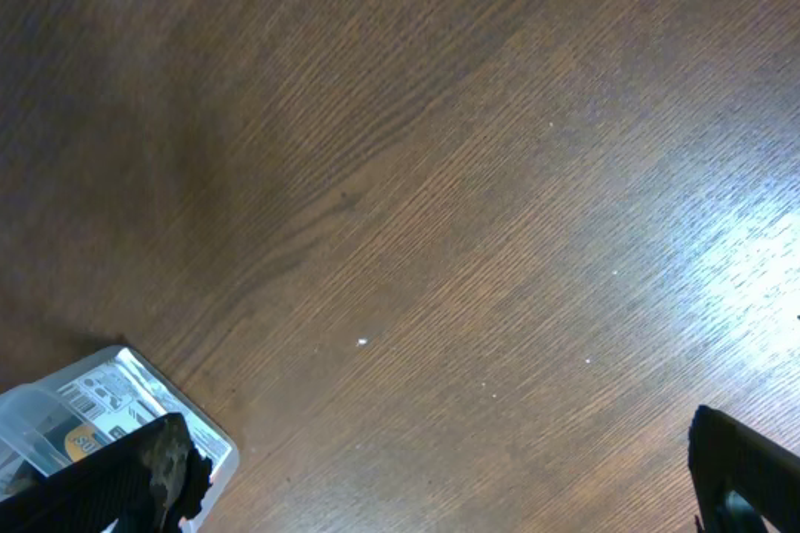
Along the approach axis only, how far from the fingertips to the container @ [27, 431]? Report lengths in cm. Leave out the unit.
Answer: 9.1
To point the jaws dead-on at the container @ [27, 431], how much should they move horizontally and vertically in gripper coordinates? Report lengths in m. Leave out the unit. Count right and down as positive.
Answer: (-0.179, 0.086)
